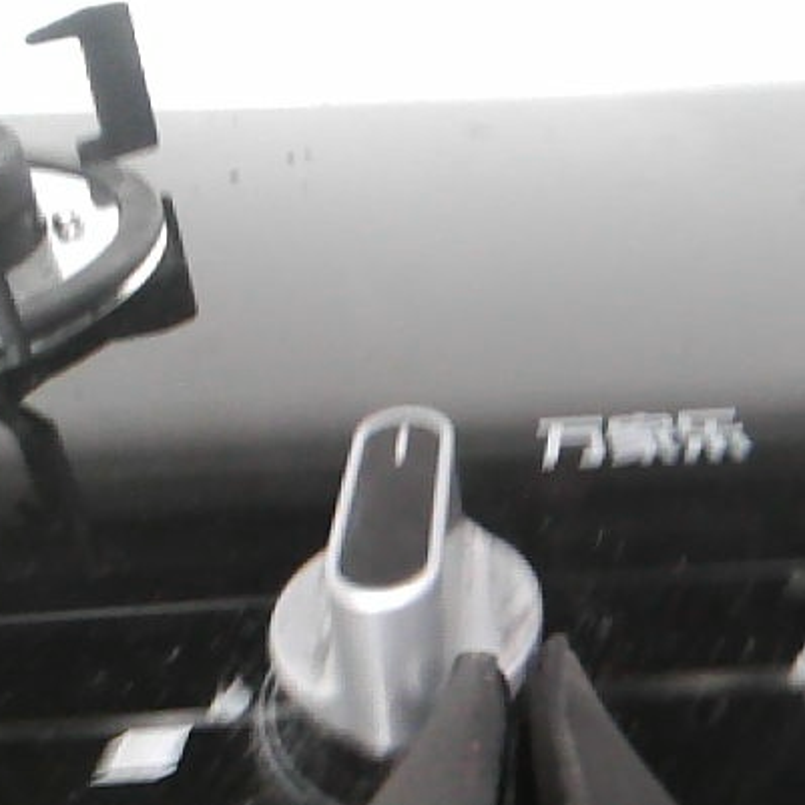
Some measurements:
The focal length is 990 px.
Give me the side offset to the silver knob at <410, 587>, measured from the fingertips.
Left by 1.3 centimetres.

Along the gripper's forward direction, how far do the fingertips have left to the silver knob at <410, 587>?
1.8 centimetres.

